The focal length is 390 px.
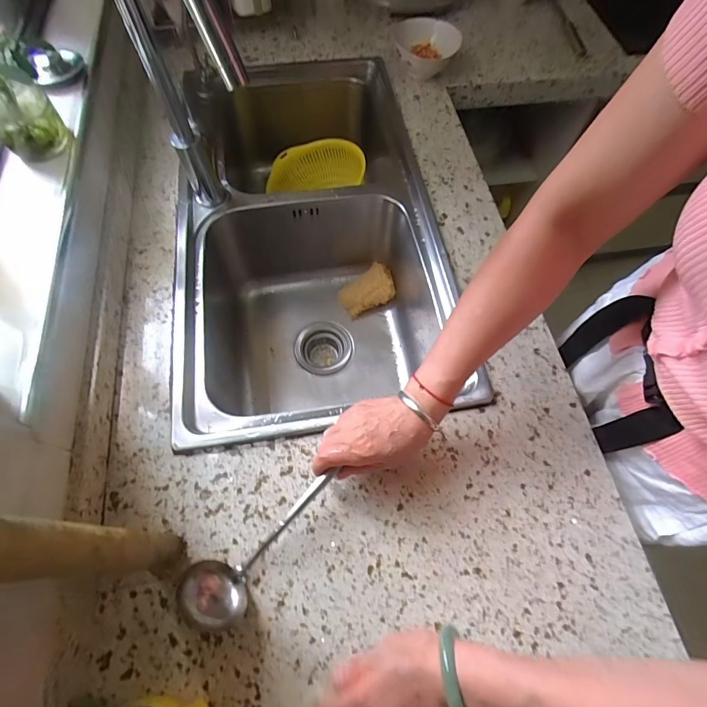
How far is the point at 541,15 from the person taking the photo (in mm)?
891

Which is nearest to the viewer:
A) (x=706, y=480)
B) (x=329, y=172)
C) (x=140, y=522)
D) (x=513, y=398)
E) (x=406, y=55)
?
(x=706, y=480)

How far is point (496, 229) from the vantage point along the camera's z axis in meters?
0.62

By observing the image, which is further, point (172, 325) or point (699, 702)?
point (172, 325)

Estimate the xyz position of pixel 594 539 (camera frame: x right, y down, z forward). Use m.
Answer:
(0.268, 0.207, 0.430)

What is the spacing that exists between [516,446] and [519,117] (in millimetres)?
874

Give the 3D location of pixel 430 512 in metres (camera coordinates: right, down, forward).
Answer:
(0.087, 0.180, 0.438)

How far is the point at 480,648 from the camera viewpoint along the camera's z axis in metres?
0.33

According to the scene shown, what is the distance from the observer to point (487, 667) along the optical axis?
0.32 meters

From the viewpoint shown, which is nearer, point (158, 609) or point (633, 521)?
point (158, 609)

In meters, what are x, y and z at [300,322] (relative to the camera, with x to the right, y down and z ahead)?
(-0.108, -0.063, 0.785)

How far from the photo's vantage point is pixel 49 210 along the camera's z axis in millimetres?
501

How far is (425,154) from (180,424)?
59.3 cm

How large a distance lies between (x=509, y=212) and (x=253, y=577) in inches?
49.49

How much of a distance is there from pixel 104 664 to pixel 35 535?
0.830 ft

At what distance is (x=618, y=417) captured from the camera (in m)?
0.42

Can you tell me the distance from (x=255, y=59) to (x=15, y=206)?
0.54 metres

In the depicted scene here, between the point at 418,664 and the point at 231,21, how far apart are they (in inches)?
42.70

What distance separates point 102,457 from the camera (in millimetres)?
441

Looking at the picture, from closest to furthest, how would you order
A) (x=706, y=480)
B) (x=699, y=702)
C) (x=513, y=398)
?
(x=699, y=702)
(x=706, y=480)
(x=513, y=398)

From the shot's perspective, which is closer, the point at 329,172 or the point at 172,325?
the point at 172,325

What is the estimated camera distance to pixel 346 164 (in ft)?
2.75

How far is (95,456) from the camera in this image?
430 mm
